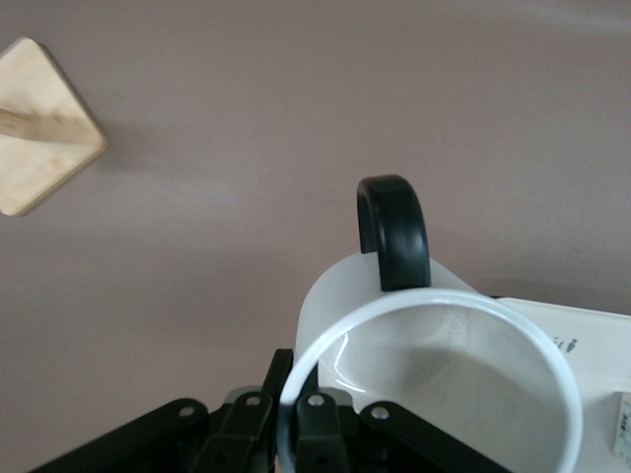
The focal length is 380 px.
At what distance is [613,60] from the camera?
16.18 inches

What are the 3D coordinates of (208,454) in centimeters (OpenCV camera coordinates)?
(-2.5, 4.9, 8.7)

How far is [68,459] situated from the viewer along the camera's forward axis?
0.298 ft

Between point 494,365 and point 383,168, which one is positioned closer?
point 494,365

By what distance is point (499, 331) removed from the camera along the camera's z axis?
5.98 inches

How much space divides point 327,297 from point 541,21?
444mm

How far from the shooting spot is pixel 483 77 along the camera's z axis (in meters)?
0.423

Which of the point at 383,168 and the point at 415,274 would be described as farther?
the point at 383,168

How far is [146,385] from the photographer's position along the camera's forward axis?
473 millimetres

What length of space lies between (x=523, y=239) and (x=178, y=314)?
0.413 meters

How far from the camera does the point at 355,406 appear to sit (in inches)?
7.82

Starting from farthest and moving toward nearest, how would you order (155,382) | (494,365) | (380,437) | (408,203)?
(155,382) → (494,365) → (408,203) → (380,437)

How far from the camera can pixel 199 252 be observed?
46.0 centimetres

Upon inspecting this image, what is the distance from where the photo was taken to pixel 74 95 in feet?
1.503

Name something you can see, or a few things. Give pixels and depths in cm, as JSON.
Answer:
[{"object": "black loop handle", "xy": [392, 228], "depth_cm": 12.2}]

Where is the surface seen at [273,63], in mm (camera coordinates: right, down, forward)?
(-52, -206, 443)

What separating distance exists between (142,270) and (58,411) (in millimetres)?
217

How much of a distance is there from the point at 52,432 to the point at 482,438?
1.808 ft
